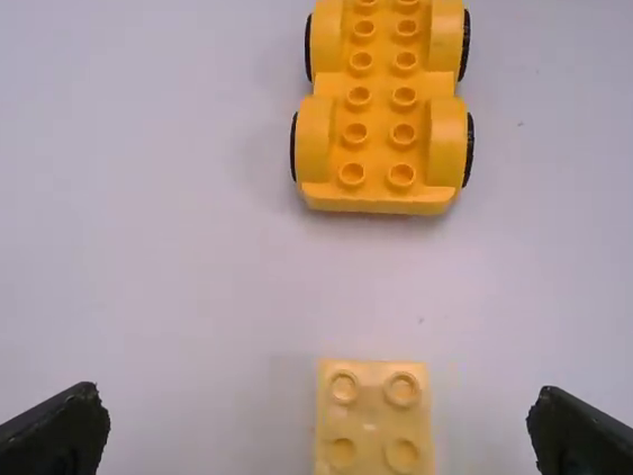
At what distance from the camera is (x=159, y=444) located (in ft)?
0.464

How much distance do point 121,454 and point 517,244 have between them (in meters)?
0.152

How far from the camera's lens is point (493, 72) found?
184 mm

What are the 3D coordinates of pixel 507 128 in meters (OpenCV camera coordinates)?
(0.075, -0.042, 0.173)

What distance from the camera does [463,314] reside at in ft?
0.482

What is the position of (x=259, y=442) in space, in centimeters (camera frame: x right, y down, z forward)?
(-1.8, 6.6, 13.8)

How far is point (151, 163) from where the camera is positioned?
18.5 centimetres

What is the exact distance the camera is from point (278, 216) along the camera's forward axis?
16.9 cm

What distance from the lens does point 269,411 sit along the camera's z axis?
0.465 ft

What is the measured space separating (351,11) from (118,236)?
0.422ft

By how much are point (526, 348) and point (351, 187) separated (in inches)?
3.04

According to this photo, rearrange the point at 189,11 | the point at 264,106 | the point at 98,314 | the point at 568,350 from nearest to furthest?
the point at 568,350, the point at 98,314, the point at 264,106, the point at 189,11

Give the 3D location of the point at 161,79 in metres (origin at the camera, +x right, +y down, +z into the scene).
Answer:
(-0.072, -0.073, 0.203)

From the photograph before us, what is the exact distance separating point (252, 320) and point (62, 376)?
0.234 feet

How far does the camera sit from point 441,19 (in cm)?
15.9

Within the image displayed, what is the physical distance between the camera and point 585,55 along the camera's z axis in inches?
7.16

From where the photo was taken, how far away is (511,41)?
0.620ft

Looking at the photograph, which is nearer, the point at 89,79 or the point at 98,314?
the point at 98,314

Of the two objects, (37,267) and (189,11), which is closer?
(37,267)

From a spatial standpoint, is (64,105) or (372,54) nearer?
(372,54)

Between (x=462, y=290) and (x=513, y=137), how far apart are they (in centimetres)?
6.6

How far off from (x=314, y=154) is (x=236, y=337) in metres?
0.068

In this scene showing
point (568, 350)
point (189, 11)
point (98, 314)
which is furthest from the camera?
point (189, 11)
